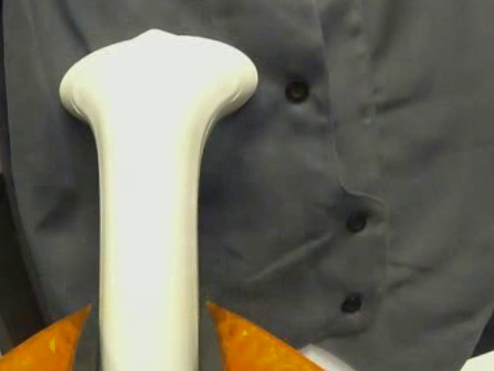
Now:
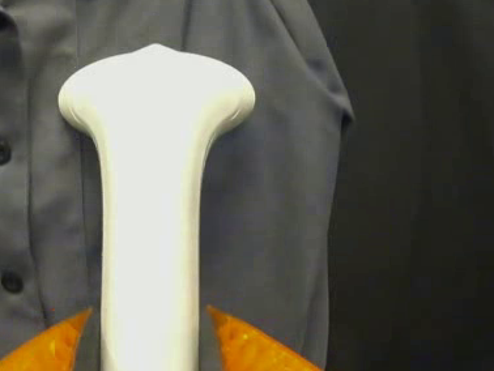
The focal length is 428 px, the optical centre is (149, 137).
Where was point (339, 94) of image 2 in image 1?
out of view
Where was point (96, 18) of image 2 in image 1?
out of view
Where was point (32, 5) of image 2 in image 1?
out of view
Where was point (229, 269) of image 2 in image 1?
[480, 78]
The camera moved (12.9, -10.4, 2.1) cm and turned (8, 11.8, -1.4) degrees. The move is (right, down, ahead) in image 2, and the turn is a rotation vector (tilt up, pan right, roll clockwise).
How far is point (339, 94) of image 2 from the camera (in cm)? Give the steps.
Same point in image 1: out of view, so can't triangulate
Depth by eye: about 25.0 cm
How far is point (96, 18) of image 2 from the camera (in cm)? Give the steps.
Same point in image 1: out of view, so can't triangulate
Depth by eye: about 27.5 cm
